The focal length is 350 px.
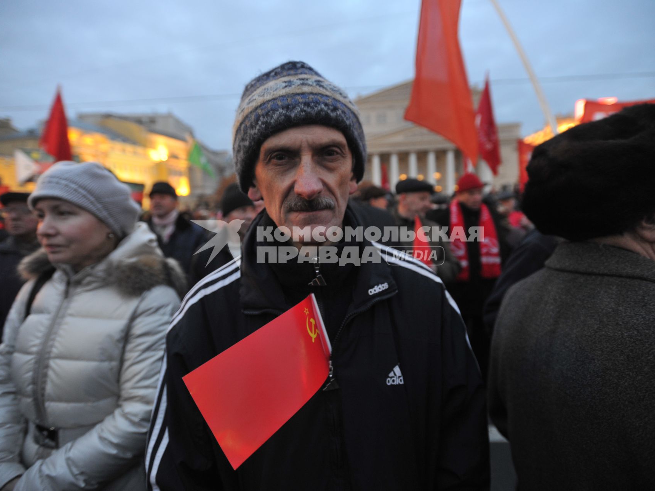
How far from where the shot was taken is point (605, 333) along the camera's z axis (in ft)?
3.50

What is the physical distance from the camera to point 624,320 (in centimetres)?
104

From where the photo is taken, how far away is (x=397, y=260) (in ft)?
4.75

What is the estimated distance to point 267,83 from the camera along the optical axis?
53.2 inches

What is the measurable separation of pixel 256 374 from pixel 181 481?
51cm

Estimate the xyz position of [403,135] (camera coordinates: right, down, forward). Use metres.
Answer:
(10.26, -14.81, 46.75)

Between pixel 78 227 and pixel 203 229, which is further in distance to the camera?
pixel 203 229

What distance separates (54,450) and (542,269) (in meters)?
2.36

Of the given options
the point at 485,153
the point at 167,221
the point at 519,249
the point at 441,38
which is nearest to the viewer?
the point at 519,249

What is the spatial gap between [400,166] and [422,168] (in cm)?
338

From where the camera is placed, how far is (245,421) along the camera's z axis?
1028 mm

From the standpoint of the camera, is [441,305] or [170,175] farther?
[170,175]

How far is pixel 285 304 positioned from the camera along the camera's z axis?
1235 mm

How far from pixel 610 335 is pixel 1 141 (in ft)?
142

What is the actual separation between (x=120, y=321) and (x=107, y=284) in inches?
8.8

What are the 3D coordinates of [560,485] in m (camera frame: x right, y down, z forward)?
(0.79, 0.81, 1.16)

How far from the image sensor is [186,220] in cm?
482

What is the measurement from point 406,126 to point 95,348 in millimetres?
49843

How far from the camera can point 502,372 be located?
1.50 meters

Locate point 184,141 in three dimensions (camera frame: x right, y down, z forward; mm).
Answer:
(-15342, -11182, 38000)

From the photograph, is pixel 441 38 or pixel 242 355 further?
pixel 441 38

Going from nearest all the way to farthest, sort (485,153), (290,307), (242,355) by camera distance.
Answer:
1. (242,355)
2. (290,307)
3. (485,153)

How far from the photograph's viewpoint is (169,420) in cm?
124
